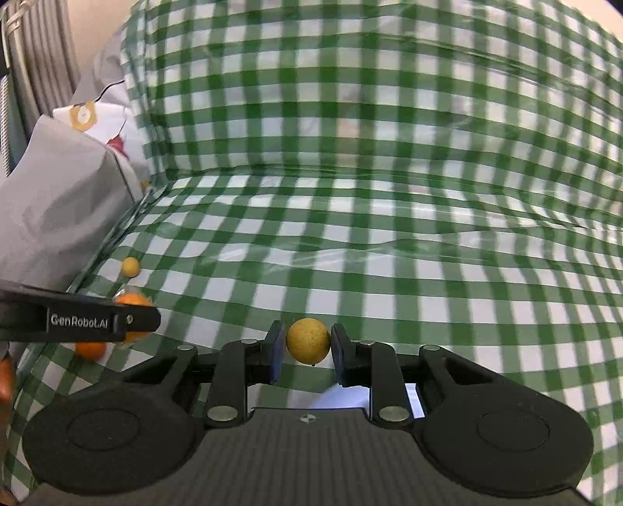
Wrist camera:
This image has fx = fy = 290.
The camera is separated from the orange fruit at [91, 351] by 24.9cm.
